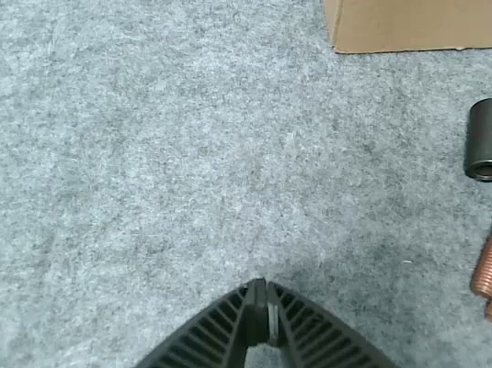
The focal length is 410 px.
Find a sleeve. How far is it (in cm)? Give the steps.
Location: (488, 139)
Endpoints: (486, 182), (489, 98)
Span in pixels = sqrt((489 - 486)**2 + (182 - 98)**2) = 84 px
Physical span ~ 3.8 cm
Distance = focal length * physical span / span in pixels = 410 * 3.8 / 84 = 18.5 cm
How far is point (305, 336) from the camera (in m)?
0.103
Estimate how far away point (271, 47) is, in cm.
21.2
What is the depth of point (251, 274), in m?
0.168
